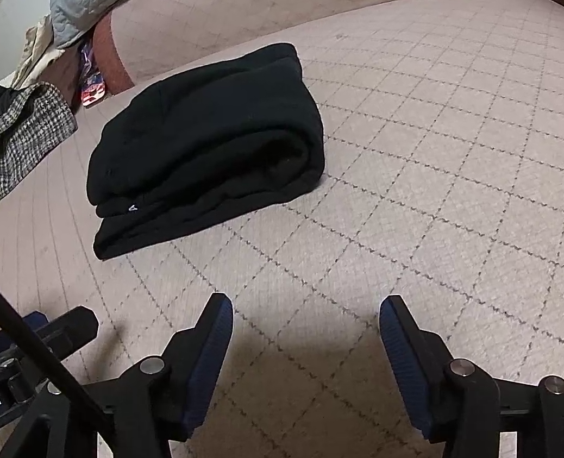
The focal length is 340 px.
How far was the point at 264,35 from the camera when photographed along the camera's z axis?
19.73 inches

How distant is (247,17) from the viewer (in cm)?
50.7

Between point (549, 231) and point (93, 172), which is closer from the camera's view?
point (549, 231)

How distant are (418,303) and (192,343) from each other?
0.099 m

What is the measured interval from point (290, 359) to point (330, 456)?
0.049 meters

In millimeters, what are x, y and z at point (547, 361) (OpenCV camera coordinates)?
(105, 56, 94)

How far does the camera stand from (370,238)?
0.171 m

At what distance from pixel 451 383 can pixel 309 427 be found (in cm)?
7.4

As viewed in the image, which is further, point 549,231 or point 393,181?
point 393,181

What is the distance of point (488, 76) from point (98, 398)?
322mm

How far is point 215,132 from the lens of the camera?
19.0 centimetres

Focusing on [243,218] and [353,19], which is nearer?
[243,218]

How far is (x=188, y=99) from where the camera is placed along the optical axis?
274 millimetres

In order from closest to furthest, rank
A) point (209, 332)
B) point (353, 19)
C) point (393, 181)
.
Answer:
point (209, 332)
point (393, 181)
point (353, 19)

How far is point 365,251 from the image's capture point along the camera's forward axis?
6.57 inches

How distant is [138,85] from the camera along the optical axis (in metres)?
0.577

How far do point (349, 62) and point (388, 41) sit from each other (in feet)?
0.206

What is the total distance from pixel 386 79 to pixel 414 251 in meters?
0.184

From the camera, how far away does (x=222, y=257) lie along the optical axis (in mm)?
200

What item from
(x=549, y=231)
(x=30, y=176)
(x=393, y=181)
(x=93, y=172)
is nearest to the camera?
(x=549, y=231)

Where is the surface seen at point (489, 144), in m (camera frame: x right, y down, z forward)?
(0.132, -0.053, 0.178)

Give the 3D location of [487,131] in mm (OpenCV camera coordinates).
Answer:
(137, -64, 186)

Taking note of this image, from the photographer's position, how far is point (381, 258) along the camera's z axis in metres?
0.161
